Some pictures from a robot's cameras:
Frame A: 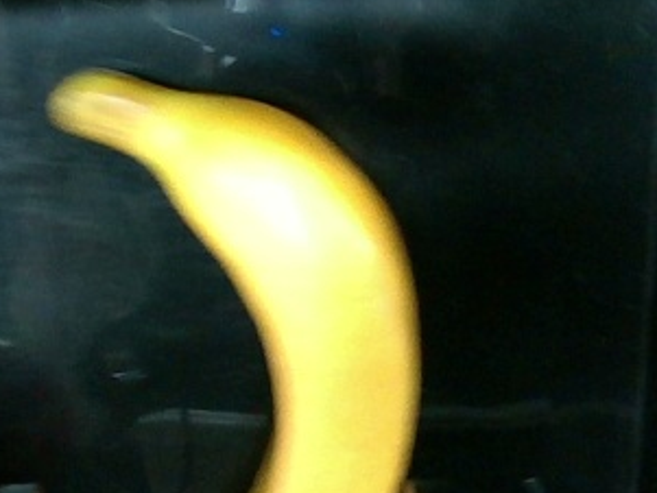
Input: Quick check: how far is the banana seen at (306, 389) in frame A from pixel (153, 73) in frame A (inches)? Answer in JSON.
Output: {"result_in": 3.5}
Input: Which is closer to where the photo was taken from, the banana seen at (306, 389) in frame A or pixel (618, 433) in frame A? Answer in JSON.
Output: {"result": "banana seen at (306, 389) in frame A"}
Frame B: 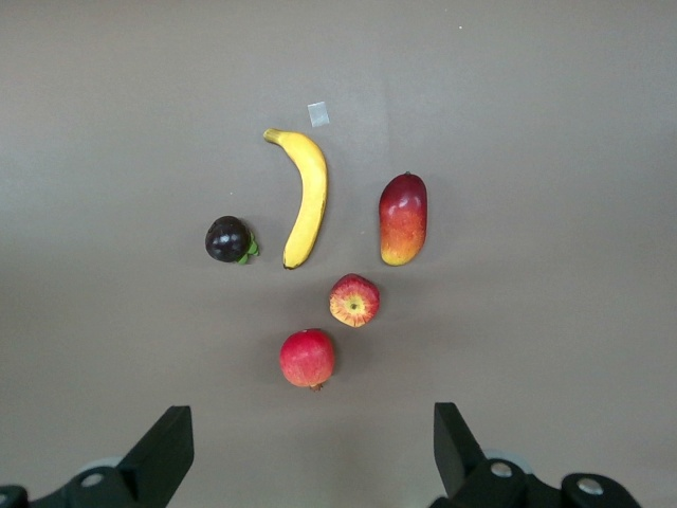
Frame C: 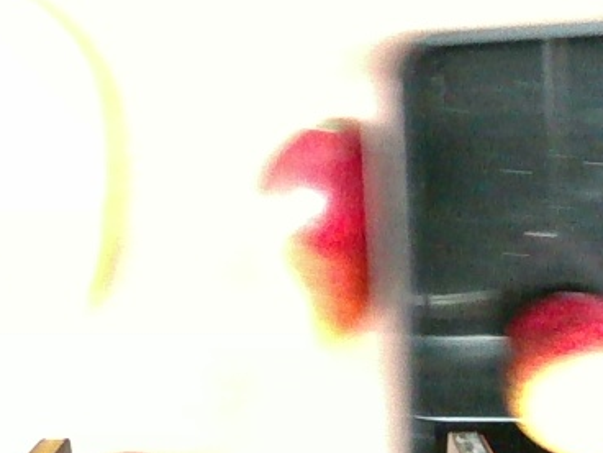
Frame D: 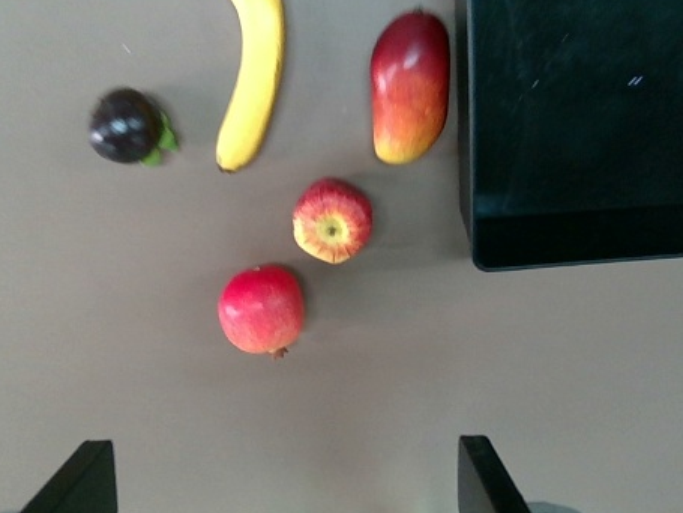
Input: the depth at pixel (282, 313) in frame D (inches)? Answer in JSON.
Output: {"result_in": 20.3}
